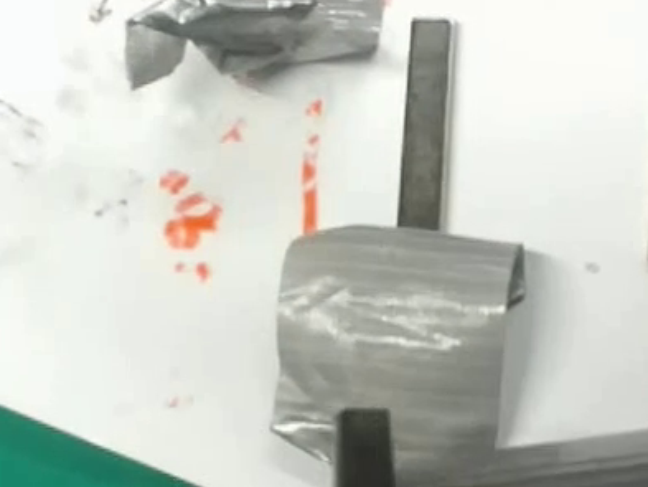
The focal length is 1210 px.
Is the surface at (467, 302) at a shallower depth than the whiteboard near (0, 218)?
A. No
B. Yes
B.
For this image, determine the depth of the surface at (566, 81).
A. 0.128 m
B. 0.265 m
B.
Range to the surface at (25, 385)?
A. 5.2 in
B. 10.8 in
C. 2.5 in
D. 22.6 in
B.
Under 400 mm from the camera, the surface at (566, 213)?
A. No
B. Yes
B.
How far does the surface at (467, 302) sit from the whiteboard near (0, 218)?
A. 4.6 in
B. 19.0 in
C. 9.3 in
A.
